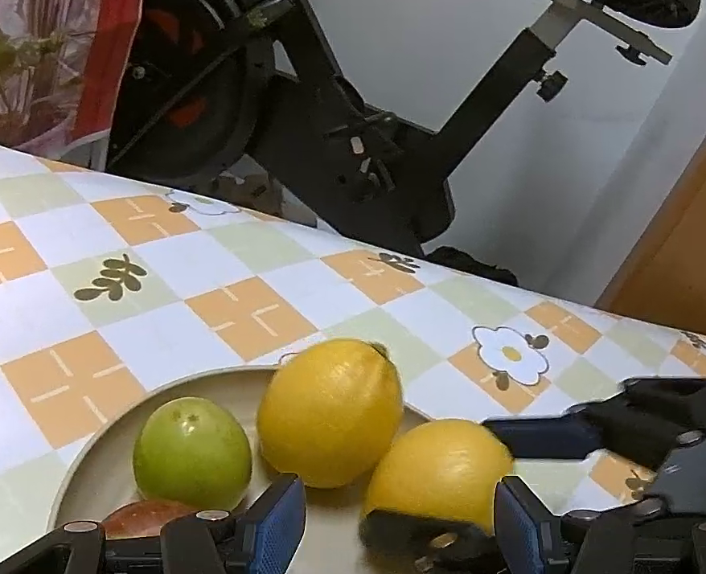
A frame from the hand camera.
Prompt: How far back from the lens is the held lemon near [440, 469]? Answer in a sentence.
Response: The z-distance from the camera to the held lemon near [440, 469] is 196 millimetres.

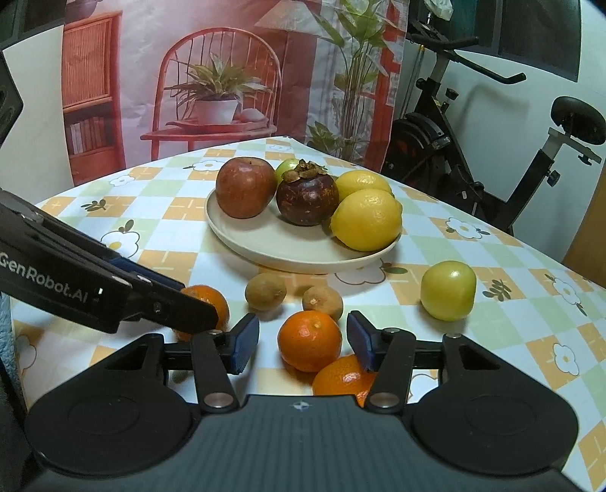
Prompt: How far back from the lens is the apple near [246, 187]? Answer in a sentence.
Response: The z-distance from the camera to the apple near [246, 187] is 250 millimetres.

